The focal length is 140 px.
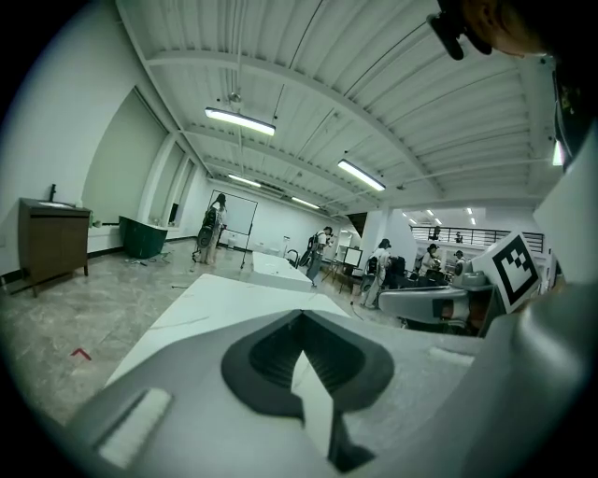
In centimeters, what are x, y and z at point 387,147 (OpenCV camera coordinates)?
(445.3, -459.4, 586.4)

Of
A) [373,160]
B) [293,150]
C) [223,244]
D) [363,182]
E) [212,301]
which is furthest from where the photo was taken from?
[223,244]

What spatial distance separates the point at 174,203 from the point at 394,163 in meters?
17.260

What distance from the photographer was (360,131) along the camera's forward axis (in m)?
5.488

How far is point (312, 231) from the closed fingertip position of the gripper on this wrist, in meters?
13.591

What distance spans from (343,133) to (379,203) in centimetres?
776.3

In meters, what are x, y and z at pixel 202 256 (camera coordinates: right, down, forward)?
(-6.313, 1.232, 7.987)

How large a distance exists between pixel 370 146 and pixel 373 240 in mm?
8371

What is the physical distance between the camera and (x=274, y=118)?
5.893 metres

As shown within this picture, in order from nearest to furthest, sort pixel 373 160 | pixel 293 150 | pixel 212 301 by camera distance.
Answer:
pixel 212 301
pixel 373 160
pixel 293 150

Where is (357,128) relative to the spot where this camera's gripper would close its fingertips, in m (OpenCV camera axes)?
(2.650, -5.154, 5.261)

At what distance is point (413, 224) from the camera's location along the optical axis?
13.358 metres

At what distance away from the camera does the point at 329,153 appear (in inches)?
310.56

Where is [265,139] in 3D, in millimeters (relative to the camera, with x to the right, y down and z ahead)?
(-2210, -6255, 7838)

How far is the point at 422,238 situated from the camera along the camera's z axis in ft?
43.720

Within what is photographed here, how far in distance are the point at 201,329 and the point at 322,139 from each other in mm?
8798

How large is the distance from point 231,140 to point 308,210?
9.081 m

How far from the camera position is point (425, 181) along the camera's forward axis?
6277 mm

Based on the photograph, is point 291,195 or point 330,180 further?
point 291,195

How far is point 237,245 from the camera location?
1295.5cm

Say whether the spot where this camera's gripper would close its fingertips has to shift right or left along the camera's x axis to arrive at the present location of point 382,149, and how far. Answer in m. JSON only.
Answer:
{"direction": "right", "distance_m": 4.317}

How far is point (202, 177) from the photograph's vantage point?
12464 millimetres

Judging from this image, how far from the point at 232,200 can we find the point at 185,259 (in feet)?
17.466

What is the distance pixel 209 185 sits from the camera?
1289.8 centimetres

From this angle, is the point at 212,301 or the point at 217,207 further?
the point at 217,207

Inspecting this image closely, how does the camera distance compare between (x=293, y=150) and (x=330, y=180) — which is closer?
(x=293, y=150)

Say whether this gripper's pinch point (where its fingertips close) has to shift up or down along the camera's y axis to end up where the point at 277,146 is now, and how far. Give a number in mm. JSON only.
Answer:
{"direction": "up", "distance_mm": 6114}
